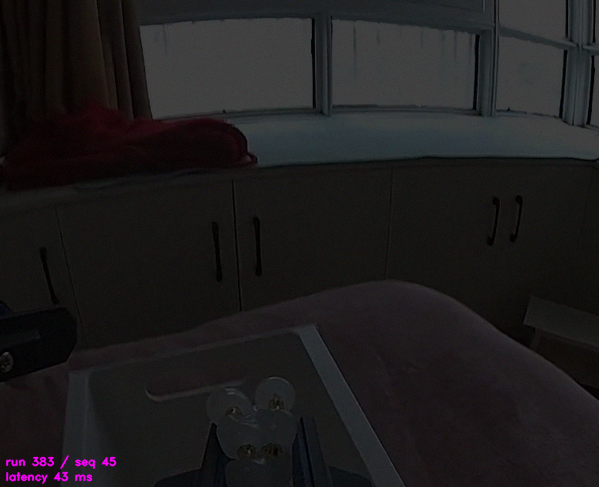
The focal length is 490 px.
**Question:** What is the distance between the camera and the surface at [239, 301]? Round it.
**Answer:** About 105 centimeters.

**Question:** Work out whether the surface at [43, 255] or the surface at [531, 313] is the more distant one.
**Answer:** The surface at [531, 313].

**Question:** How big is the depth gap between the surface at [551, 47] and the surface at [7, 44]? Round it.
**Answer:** About 80 centimeters.

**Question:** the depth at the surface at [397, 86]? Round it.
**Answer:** About 169 centimeters.

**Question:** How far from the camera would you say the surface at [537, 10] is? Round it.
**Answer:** About 172 centimeters.

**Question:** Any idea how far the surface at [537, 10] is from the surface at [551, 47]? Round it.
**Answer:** About 18 centimeters.

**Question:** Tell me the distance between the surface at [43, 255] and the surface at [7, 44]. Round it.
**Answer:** About 60 centimeters.

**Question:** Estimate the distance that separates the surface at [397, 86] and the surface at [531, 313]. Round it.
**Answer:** About 93 centimeters.

